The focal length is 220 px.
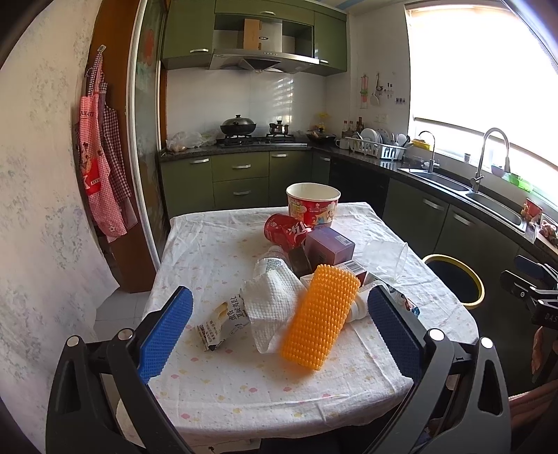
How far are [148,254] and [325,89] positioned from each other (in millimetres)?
2387

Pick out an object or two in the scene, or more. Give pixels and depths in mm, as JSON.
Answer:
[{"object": "orange brush", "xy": [321, 321], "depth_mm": 250}]

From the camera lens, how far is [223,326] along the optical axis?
0.251 meters

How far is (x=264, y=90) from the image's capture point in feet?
6.078

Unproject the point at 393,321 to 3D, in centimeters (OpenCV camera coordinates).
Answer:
(5.2, 4.0, 7.9)

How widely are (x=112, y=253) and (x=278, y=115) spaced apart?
6.438ft

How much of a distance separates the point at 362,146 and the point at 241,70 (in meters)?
1.396

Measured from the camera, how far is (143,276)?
3.812 ft

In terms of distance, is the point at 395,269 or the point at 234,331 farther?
the point at 395,269

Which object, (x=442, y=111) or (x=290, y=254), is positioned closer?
(x=290, y=254)

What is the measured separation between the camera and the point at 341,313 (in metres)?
0.259

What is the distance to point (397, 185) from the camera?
1020mm

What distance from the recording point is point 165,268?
0.405 meters

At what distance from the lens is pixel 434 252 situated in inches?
33.44

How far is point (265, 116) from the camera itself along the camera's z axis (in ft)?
6.502

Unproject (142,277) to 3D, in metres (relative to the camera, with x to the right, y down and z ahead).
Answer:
(-0.857, 0.302, 1.163)

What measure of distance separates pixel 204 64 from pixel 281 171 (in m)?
1.288

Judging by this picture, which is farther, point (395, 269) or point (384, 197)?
point (384, 197)
